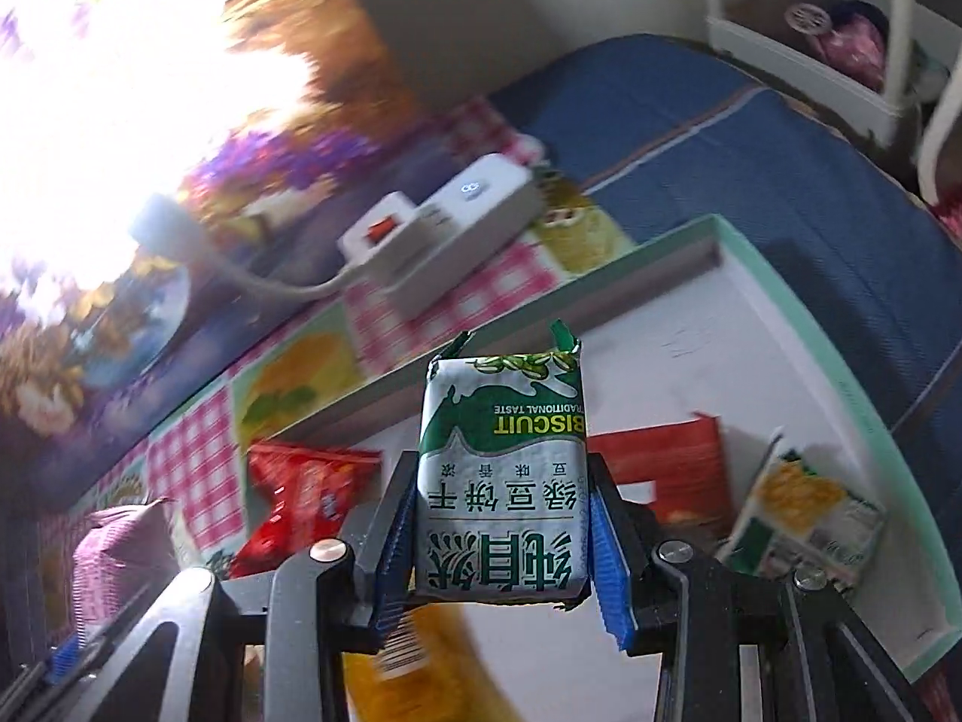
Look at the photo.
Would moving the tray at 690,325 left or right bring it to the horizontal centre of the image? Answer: left
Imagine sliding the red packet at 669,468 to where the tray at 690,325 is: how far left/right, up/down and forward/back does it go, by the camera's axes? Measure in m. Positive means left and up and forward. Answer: [-0.031, 0.056, 0.053]
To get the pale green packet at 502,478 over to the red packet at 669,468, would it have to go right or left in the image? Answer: right
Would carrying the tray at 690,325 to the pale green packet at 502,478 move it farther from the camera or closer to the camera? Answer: closer
